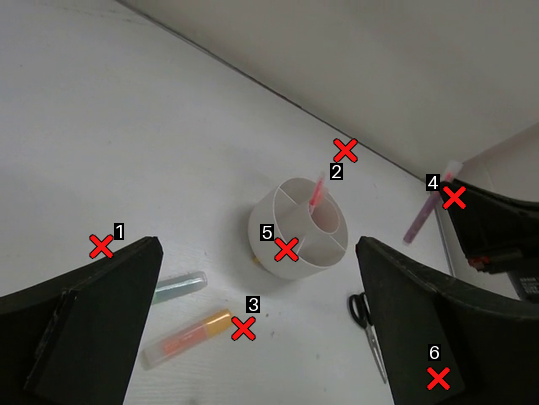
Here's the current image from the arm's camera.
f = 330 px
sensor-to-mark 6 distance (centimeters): 8
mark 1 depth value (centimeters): 40
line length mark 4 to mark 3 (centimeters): 32
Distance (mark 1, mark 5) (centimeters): 23
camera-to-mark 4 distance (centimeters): 35
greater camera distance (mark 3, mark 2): mark 2
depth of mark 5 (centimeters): 45
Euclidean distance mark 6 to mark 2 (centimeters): 77
